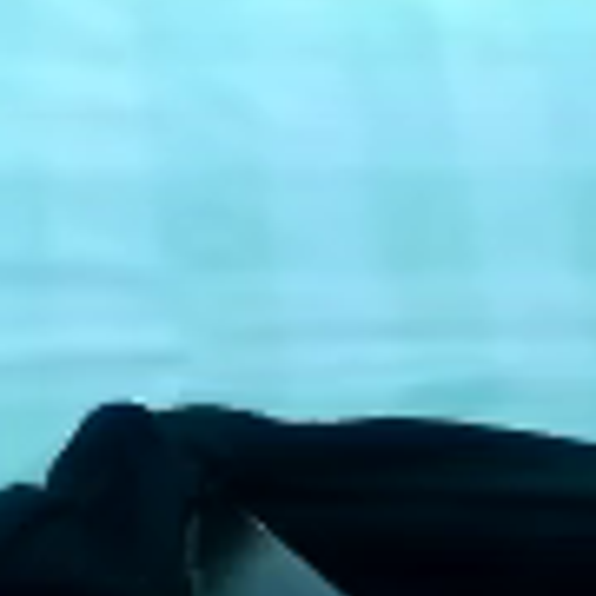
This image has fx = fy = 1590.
What distance is pixel column 16, row 43 from the camera at? 21.1in
What distance is pixel column 546, row 135 from the camera at? 24.1in
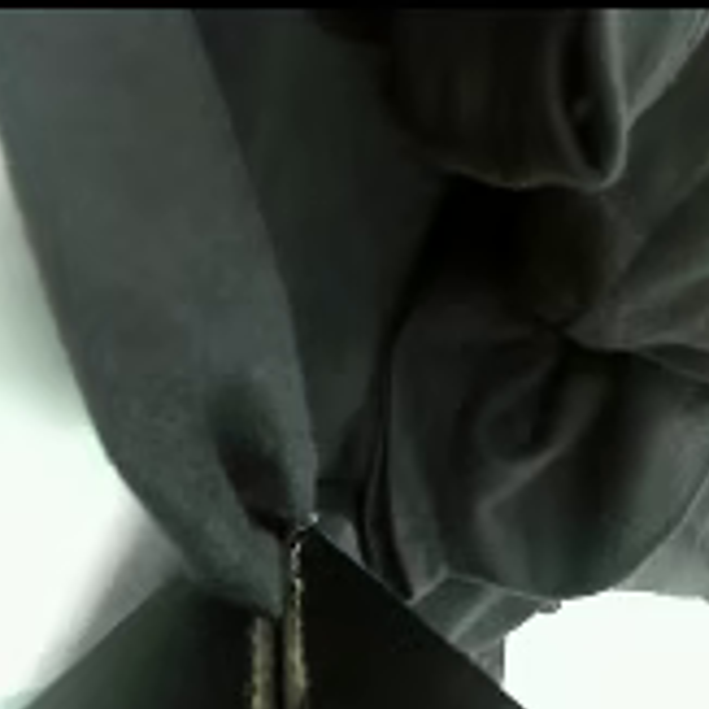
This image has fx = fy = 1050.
What distance is pixel column 89, row 437 from the camera at? 7.2in
What distance is pixel column 45, row 354 from the camera at? 6.6in
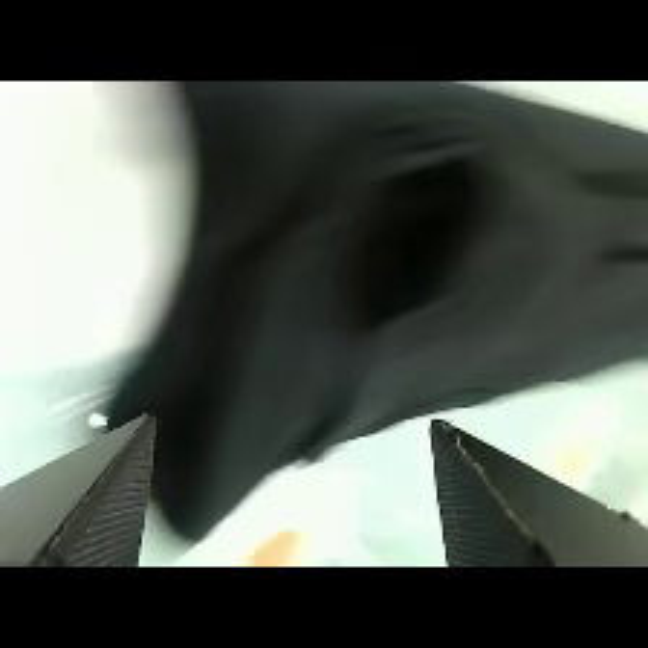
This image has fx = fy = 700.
What distance is pixel column 258, row 406 from the camera at? 11.8in
What distance is pixel column 125, row 409 from the camera at? 10.1in
